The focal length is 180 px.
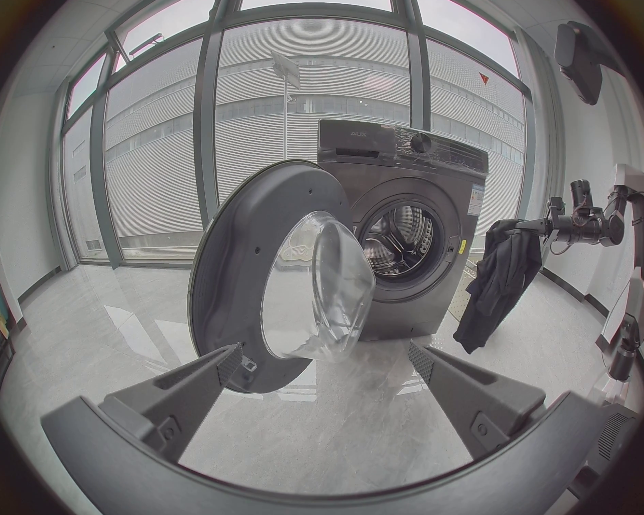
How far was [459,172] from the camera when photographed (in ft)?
1.450

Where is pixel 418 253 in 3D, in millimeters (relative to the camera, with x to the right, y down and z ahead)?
(439, -16, 746)

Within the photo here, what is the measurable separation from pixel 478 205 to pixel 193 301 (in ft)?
2.607

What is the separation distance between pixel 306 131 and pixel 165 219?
54.16 inches

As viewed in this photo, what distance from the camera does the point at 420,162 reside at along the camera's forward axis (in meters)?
0.439

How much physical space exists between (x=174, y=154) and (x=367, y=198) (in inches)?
59.38

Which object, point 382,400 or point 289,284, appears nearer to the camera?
point 289,284

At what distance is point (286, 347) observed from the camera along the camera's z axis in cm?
26.5

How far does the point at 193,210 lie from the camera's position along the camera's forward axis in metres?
1.200

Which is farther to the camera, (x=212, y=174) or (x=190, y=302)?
(x=212, y=174)

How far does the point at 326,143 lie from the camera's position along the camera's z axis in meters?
0.424

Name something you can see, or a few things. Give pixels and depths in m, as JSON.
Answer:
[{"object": "open door", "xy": [268, 269], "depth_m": 0.216}]

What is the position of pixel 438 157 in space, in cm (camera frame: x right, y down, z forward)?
(34.9, -29.8, 42.6)

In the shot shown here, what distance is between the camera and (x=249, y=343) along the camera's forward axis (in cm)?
21.0

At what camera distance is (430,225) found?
22.54 inches

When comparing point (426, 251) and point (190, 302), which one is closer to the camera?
point (190, 302)

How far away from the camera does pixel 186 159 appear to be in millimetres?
1028

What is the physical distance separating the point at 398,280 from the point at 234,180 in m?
1.250
